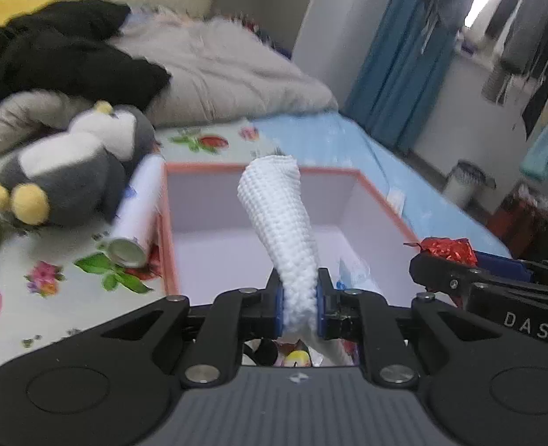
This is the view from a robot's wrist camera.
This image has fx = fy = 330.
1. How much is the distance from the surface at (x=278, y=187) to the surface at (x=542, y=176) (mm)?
1273 millimetres
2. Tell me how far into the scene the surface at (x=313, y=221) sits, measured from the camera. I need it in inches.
21.8 inches
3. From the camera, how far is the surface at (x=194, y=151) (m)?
0.649 metres
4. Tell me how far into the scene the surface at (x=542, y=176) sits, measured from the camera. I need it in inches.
36.8 inches
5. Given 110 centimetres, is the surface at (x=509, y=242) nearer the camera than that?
no
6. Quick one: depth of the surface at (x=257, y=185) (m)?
0.178 metres
